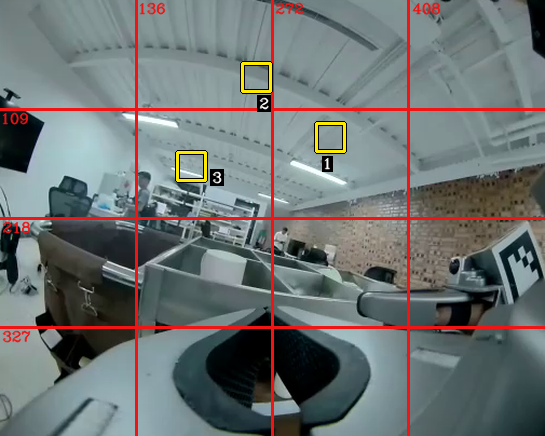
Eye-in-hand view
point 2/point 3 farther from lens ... Point 3
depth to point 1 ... 2.3 m
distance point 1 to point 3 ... 3.5 m
